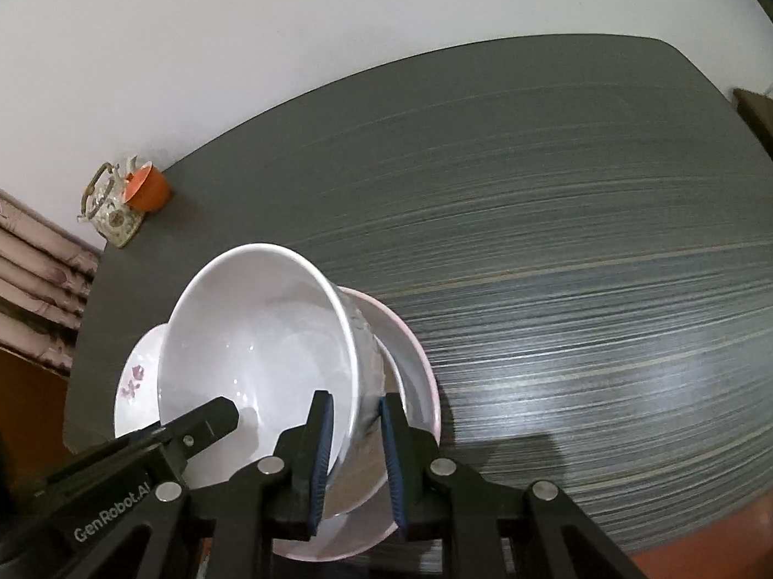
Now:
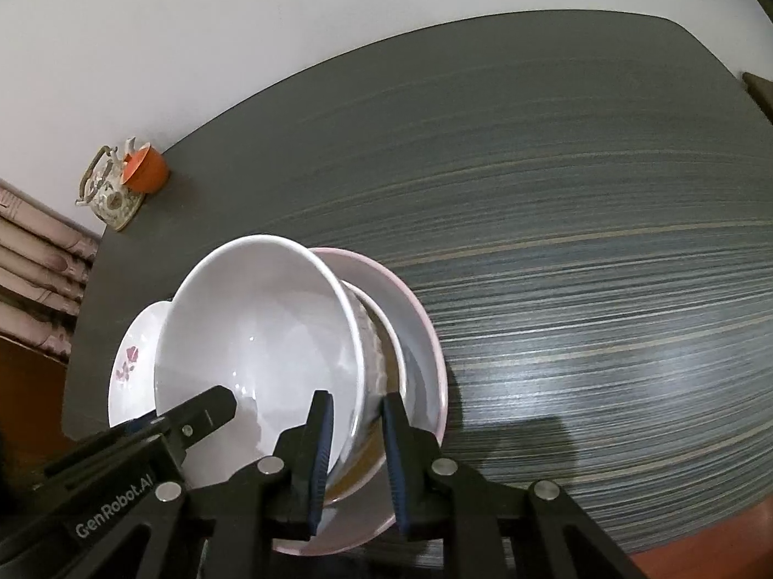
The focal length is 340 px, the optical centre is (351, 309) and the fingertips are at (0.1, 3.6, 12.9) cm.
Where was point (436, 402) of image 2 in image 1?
[431, 418]
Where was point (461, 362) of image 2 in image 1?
[453, 385]
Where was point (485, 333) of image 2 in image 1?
[476, 359]
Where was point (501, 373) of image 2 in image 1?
[492, 395]
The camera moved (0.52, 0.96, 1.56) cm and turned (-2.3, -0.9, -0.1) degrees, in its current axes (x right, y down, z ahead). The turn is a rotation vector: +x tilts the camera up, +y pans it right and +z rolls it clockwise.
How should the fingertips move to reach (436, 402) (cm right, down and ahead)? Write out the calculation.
Same point in image 1: (431, 418)
Lens distortion: too large to triangulate
Depth: about 12.2 cm
Right of the camera: about 3.2 cm
Down from the camera: about 3.5 cm
From the fingertips = (right, down, depth) - fingertips = (3.2, 3.5, 12.2) - (0.1, 3.6, 12.9) = (3.1, -0.1, -0.7) cm
If I closed now, would that point be between the fingertips? maybe
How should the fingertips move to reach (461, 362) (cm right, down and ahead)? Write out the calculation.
Same point in image 1: (453, 385)
Lens distortion: too large to triangulate
Depth: about 18.4 cm
Right of the camera: about 6.2 cm
Down from the camera: about 3.0 cm
From the fingertips = (right, down, depth) - fingertips = (6.2, 3.0, 18.4) - (0.1, 3.6, 12.9) = (6.1, -0.6, 5.5) cm
If I closed now, would that point be between the fingertips? no
